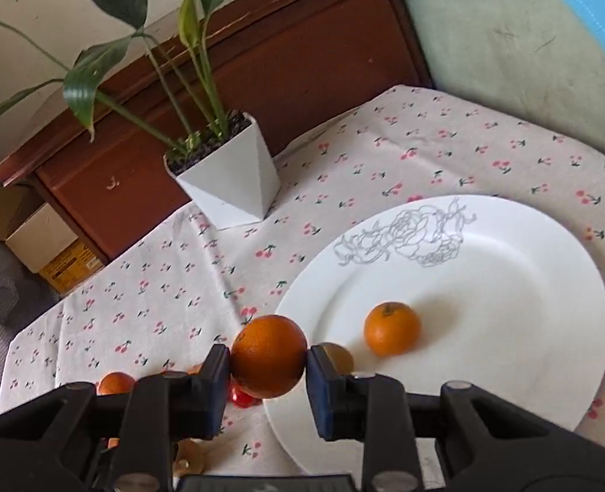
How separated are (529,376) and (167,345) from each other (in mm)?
269

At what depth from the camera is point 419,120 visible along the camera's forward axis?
1.384 ft

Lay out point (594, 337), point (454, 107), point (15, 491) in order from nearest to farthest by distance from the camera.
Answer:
1. point (15, 491)
2. point (594, 337)
3. point (454, 107)

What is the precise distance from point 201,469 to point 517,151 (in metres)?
0.325

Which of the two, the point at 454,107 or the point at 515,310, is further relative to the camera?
the point at 454,107

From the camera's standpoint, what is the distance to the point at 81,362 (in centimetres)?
36.9

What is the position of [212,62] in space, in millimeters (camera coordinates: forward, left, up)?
(411, 88, 186)

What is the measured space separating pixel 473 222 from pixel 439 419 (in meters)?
0.216

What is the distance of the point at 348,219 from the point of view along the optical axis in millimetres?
361

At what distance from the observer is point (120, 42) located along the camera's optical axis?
236mm

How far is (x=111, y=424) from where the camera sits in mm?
83

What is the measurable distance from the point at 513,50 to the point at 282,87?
246mm

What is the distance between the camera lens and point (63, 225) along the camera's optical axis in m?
0.559

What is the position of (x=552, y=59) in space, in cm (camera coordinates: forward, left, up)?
(31.1, -21.9, 15.9)

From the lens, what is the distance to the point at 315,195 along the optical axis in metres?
0.410

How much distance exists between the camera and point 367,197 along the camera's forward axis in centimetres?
37.1

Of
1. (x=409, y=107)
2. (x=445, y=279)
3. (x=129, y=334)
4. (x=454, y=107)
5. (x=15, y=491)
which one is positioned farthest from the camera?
(x=409, y=107)

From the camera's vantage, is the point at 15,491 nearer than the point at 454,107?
Yes

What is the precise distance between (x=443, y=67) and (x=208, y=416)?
50.4cm

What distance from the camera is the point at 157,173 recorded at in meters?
0.454

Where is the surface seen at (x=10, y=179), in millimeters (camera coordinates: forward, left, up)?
(381, 301, 72)

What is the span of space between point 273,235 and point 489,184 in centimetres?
18.8

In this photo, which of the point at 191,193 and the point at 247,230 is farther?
the point at 247,230
